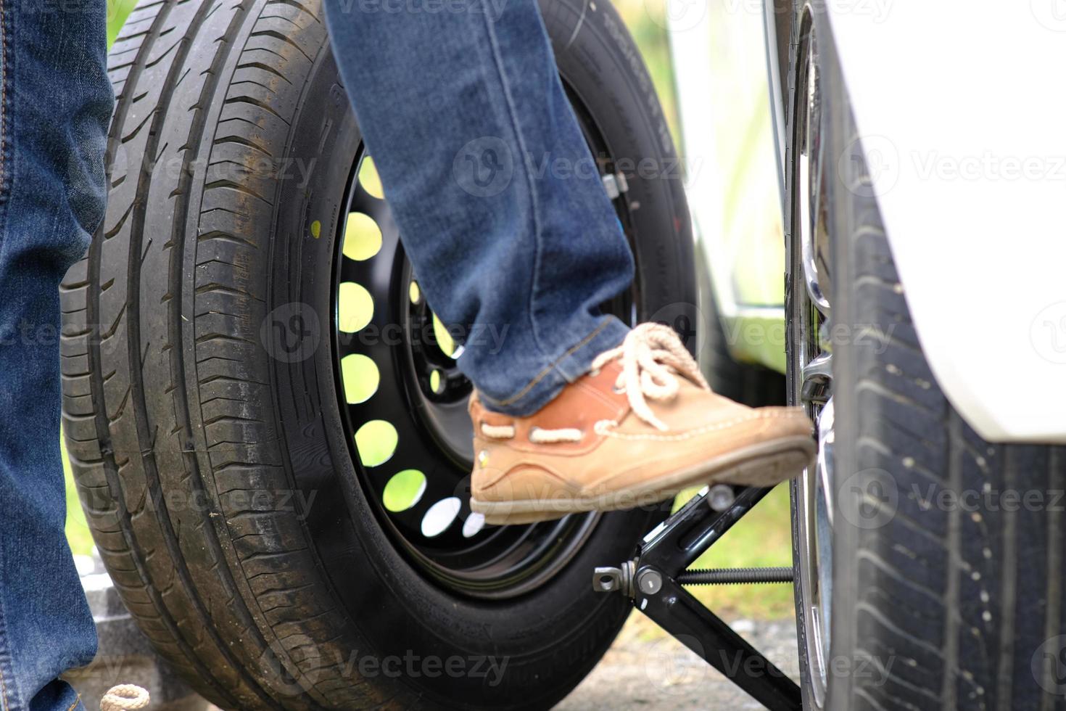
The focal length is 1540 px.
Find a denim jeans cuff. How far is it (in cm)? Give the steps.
Pixel: (562, 370)
Endpoints: (503, 413), (625, 324)
Size in the image = √((625 − 503)² + (413 − 324)²) = 151 px
Real size ≈ 12.4 cm
Depth = focal length × real size ÷ size in the image = 1540 × 12.4 ÷ 151 = 126.5 cm
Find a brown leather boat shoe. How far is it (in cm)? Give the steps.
Pixel: (629, 438)
Endpoints: (476, 461), (805, 416)
Size in the image = √((805 − 476)² + (461 − 416)²) = 332 px
Real size ≈ 27.4 cm
Depth = focal length × real size ÷ size in the image = 1540 × 27.4 ÷ 332 = 127.1 cm
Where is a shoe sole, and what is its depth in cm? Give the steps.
Pixel: (671, 484)
Endpoints: (486, 519), (816, 449)
Size in the image = √((816 − 486)² + (519 − 449)²) = 337 px
Real size ≈ 27.2 cm
Depth = focal length × real size ÷ size in the image = 1540 × 27.2 ÷ 337 = 124.3 cm
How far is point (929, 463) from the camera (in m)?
1.147
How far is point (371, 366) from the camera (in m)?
1.844
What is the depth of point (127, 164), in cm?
170.4
